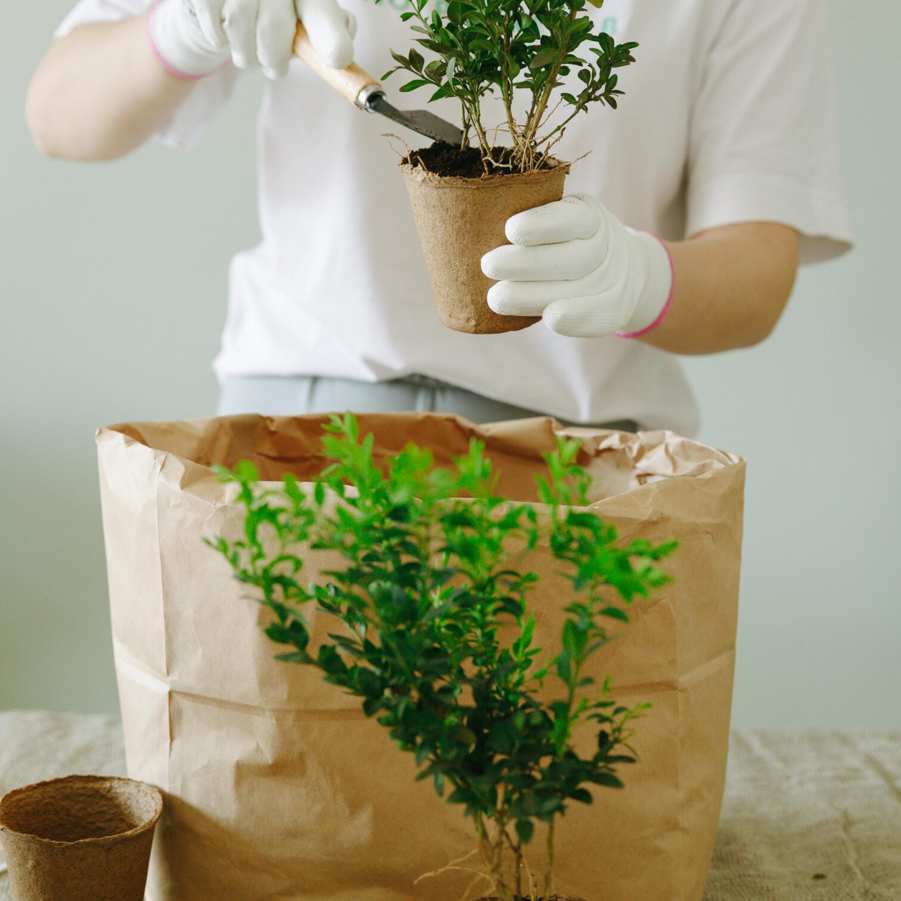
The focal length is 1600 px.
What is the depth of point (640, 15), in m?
1.168
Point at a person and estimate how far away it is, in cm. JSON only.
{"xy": [333, 173], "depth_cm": 121.5}
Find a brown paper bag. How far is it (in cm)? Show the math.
Location: (313, 748)
Edge pixels: (121, 698), (730, 698)
Span in the image = 730 − 121 = 609 px
Actual span ≈ 32.1 cm
Depth = focal length × actual span ÷ span in the image = 1600 × 32.1 ÷ 609 = 84.3 cm
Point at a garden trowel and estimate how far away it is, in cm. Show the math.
Location: (372, 95)
Edge pixels: (293, 46), (461, 147)
Span in the image = √((461 − 293)² + (147 − 46)²) = 196 px
Actual span ≈ 10.8 cm
Depth = focal length × actual span ÷ span in the image = 1600 × 10.8 ÷ 196 = 88.2 cm
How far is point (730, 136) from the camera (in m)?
1.188
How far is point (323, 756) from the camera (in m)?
0.822
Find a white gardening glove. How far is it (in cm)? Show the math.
Location: (249, 12)
Edge pixels: (148, 22), (351, 12)
Span in the image = √((351 − 148)² + (22 − 12)²) = 203 px
Actual span ≈ 12.7 cm
Depth = focal length × actual span ÷ span in the image = 1600 × 12.7 ÷ 203 = 100.1 cm
